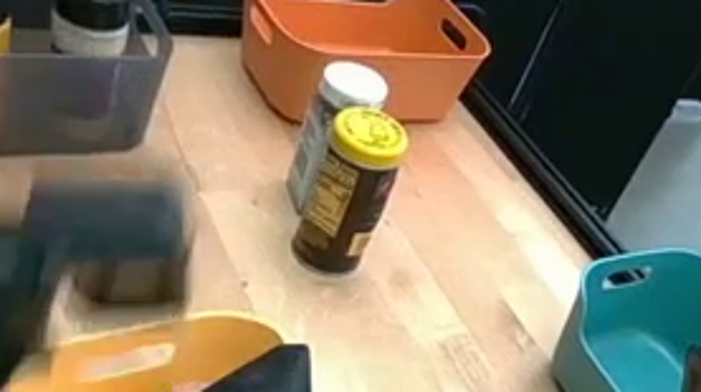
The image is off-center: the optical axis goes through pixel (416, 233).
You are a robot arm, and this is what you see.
Q1. quick one: x, y, z of the yellow-lidded jar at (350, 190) from the camera in inches? axes x right, y down, z forward.
A1. (-1.8, -1.1, 20.4)

